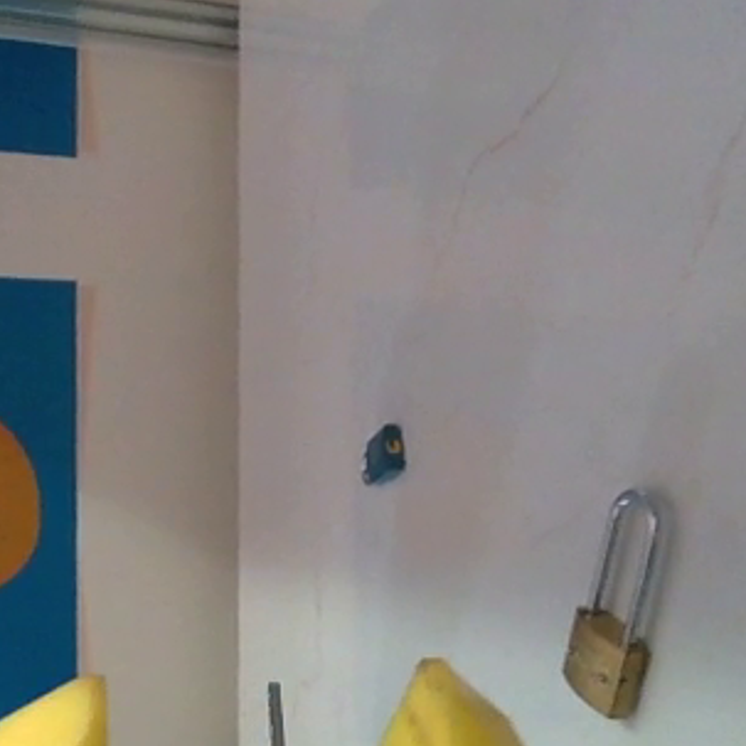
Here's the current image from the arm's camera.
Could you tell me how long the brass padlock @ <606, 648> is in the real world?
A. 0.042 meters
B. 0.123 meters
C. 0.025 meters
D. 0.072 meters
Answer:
D. 0.072 meters
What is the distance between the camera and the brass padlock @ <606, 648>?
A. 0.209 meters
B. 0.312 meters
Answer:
B. 0.312 meters
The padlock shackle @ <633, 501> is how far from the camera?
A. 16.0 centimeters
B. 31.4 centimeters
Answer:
B. 31.4 centimeters
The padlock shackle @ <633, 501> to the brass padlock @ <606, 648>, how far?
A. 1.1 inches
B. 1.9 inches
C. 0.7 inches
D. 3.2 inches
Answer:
B. 1.9 inches
